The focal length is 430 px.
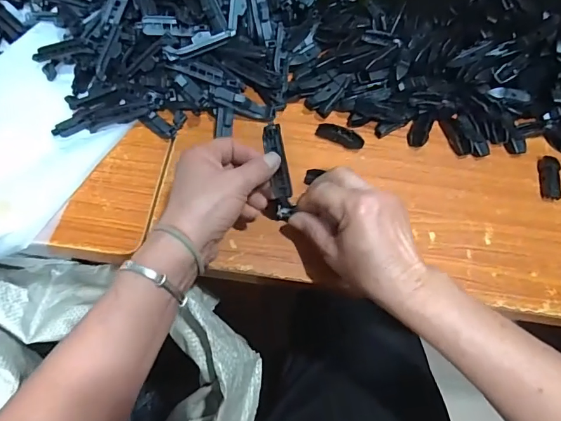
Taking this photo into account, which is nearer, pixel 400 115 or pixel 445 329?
pixel 445 329

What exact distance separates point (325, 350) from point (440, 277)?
0.22 meters

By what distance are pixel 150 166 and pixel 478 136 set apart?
0.36 metres

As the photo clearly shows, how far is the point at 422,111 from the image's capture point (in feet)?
1.57

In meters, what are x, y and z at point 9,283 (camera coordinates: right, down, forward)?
(-0.315, 0.084, 0.492)

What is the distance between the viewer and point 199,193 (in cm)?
32.8

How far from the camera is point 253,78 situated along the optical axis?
17.90 inches

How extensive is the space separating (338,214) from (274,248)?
0.306 ft

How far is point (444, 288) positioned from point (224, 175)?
0.638 ft

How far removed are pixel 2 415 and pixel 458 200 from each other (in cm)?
42.3

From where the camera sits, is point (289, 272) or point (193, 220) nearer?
point (193, 220)

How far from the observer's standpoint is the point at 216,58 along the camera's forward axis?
459 mm

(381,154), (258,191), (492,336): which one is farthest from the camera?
(381,154)

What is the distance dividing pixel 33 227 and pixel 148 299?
0.600 ft

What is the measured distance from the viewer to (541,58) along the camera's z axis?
1.550 feet

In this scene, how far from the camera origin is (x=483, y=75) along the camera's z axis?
47.9 cm

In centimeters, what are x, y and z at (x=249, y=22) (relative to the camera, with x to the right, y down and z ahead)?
(-3.5, -20.9, 46.1)

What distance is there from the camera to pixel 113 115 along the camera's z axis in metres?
0.44

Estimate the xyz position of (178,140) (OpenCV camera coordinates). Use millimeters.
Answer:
(-111, -76, 453)

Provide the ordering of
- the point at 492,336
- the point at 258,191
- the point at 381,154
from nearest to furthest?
the point at 492,336 < the point at 258,191 < the point at 381,154

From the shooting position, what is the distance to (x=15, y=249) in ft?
1.30

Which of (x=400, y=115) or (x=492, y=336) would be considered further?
(x=400, y=115)

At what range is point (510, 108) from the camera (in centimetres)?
49.3
